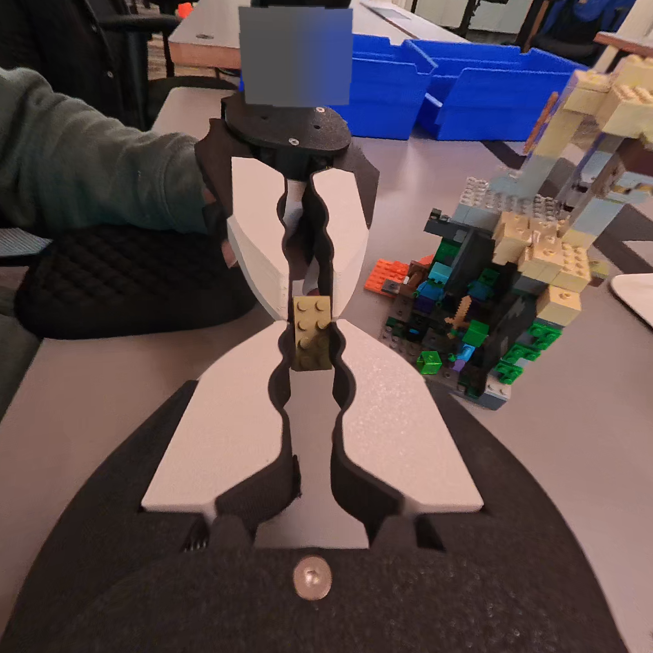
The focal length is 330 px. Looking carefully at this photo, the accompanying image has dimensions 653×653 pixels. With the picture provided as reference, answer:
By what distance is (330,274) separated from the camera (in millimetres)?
149

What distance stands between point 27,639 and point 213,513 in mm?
28

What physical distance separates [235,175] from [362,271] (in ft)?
0.613

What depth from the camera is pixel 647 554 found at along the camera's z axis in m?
0.185

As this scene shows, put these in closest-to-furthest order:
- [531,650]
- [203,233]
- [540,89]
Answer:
[531,650], [203,233], [540,89]

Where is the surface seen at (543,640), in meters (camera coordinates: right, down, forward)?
(0.029, 0.042, 0.042)

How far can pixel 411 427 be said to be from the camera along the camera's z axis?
0.079 metres

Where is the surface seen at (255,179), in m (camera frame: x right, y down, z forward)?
(-0.036, -0.073, 0.167)

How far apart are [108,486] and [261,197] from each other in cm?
13.8

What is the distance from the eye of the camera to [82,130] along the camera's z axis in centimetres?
28.9

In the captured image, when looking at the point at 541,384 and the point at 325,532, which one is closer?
the point at 325,532

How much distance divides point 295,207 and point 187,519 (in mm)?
182

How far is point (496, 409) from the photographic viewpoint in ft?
0.782

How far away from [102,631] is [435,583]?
4.7 cm

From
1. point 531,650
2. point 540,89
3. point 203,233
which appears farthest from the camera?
point 540,89

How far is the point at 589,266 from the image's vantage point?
8.35 inches

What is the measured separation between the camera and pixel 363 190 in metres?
0.187

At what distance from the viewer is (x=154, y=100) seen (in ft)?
3.719

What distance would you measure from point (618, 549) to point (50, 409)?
348 millimetres

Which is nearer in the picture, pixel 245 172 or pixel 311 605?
pixel 311 605

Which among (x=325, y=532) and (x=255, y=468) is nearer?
(x=255, y=468)

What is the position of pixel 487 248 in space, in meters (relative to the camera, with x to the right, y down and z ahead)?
(0.125, -0.061, 0.268)

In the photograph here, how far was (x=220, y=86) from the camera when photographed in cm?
92.2
